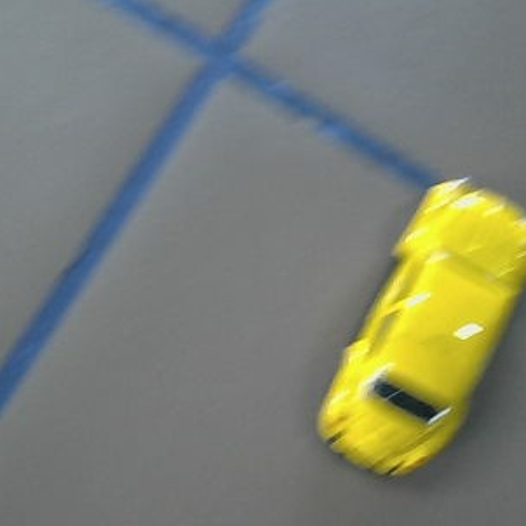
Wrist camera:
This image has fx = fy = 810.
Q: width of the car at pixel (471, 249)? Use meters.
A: 0.048 meters.
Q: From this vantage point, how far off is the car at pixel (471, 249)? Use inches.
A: 12.5 inches.
